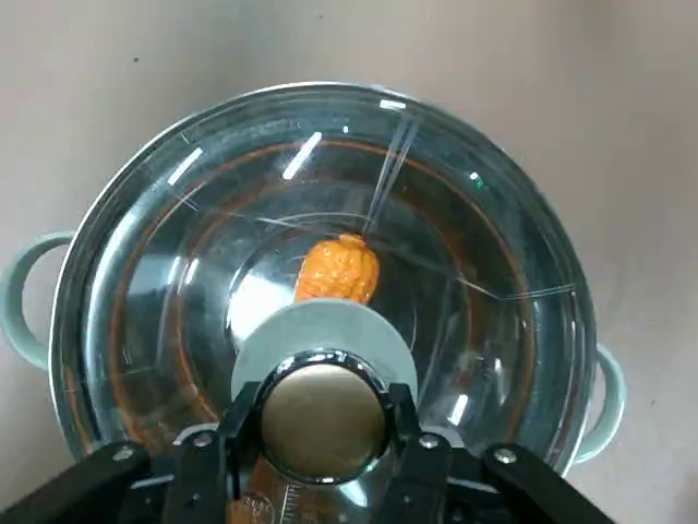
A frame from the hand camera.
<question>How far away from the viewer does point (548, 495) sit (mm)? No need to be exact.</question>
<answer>87</answer>
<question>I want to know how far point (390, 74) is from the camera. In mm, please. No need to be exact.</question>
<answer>322</answer>
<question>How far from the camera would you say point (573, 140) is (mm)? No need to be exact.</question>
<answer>333</answer>
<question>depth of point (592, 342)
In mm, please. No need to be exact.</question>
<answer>186</answer>
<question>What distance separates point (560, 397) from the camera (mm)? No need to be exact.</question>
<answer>191</answer>
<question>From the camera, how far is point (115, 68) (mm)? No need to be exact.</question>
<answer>309</answer>
